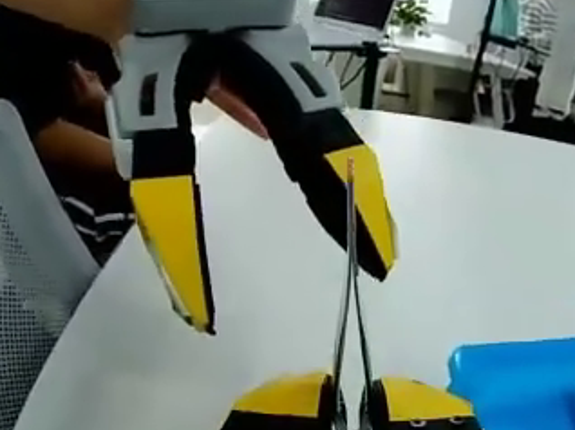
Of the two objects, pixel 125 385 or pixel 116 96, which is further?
pixel 125 385

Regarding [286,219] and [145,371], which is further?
[286,219]

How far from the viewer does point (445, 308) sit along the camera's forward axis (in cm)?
26.4

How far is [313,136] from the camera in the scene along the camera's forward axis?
0.463ft

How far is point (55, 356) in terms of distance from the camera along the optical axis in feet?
0.679

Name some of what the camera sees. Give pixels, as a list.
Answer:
- tweezers [349,253]

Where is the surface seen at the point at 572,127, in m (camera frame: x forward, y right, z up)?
(1.550, 1.470, 0.465)

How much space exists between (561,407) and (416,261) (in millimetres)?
173

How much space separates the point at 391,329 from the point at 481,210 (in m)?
0.222

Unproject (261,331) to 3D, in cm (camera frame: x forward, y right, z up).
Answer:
(24.4, -1.9, -7.6)

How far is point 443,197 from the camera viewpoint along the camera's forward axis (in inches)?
16.14

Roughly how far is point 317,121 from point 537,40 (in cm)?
201.6

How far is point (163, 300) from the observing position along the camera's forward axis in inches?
10.32

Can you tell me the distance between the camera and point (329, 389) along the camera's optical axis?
4.01 inches

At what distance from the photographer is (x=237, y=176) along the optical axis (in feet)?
1.398

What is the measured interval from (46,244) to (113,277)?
0.198ft

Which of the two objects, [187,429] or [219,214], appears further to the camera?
[219,214]

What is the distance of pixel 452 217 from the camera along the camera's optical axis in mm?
373
